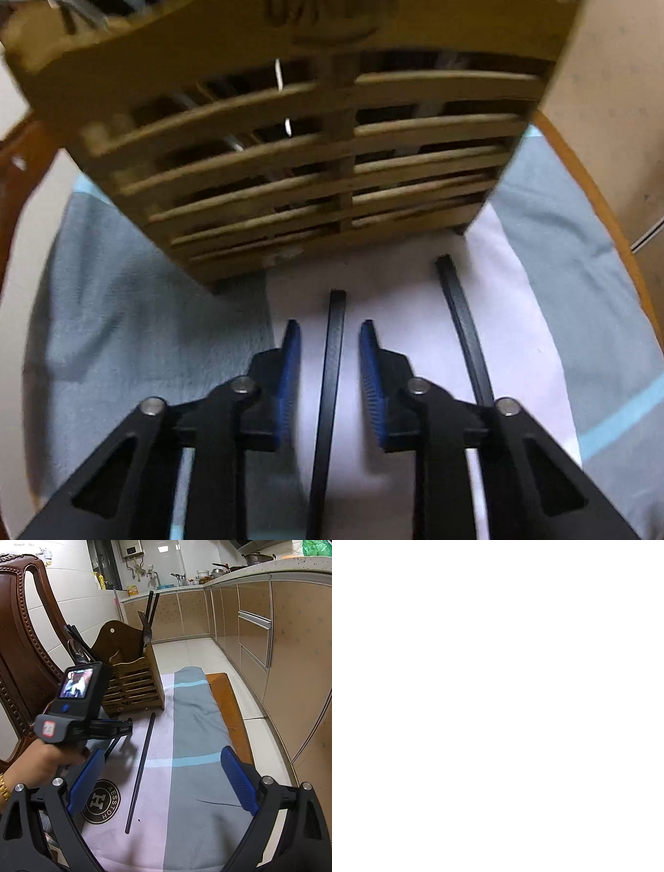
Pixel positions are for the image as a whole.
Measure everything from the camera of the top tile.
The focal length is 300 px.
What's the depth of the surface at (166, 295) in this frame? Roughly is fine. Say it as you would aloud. one hundred thirty-seven millimetres
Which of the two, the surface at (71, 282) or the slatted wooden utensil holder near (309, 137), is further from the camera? the surface at (71, 282)
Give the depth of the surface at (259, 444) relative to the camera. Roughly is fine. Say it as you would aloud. sixty-nine millimetres
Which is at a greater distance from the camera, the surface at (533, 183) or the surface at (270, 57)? the surface at (533, 183)
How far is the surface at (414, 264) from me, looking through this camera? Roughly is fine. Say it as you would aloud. one hundred forty millimetres
